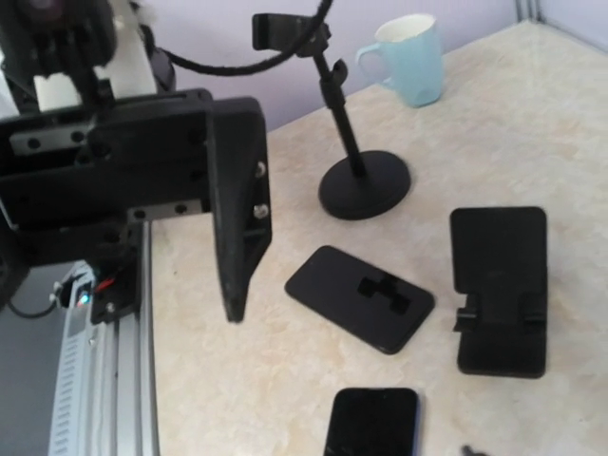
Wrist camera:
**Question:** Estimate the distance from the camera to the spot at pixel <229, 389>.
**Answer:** 439 millimeters

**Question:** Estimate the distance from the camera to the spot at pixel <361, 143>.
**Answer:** 653 millimeters

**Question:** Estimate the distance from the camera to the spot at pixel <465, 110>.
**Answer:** 626 millimeters

